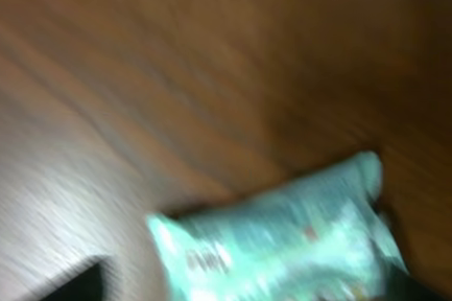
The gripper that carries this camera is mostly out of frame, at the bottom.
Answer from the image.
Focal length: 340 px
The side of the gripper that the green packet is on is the right.
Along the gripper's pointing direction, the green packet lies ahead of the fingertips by 2.7 inches.
